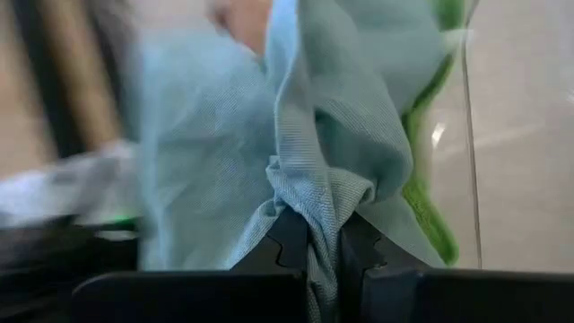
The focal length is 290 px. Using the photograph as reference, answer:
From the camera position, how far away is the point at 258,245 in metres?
0.07

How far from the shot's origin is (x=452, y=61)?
24.3 cm

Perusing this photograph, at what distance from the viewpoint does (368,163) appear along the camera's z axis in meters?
0.11

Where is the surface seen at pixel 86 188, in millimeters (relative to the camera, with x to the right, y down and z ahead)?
(-165, 20, 234)

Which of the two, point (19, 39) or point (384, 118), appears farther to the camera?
point (19, 39)

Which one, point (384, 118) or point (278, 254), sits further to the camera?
point (384, 118)

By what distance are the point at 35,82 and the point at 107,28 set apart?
0.07 meters

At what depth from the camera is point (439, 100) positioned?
24.5cm

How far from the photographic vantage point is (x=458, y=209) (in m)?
0.25

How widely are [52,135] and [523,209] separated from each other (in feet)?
1.33

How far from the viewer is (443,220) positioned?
0.25 meters

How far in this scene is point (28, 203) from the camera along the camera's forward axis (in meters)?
0.23

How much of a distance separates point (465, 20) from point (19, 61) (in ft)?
1.23

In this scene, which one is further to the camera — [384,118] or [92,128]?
[92,128]

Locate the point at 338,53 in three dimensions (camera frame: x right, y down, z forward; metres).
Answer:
(0.020, -0.045, 0.119)

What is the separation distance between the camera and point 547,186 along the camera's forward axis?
248 millimetres

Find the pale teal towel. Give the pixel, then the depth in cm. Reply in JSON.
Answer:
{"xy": [332, 135], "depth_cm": 10.8}

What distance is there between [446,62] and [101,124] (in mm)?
291
